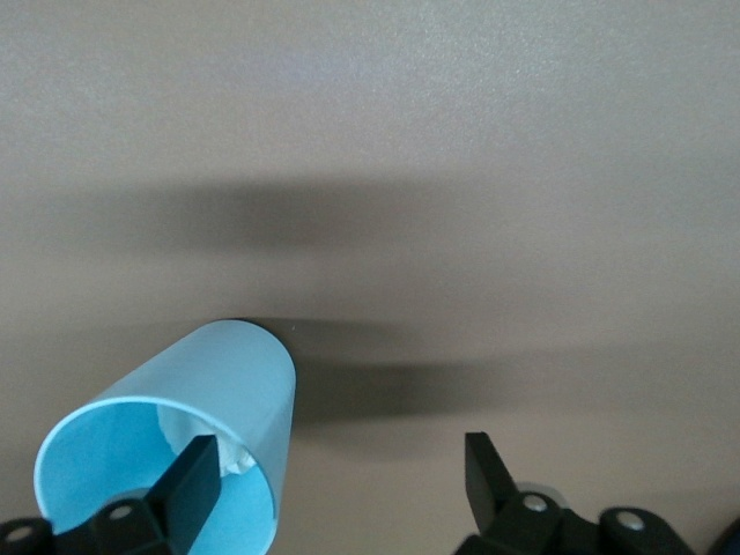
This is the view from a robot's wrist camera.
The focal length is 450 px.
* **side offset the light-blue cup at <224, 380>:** Left: 0.04 m.
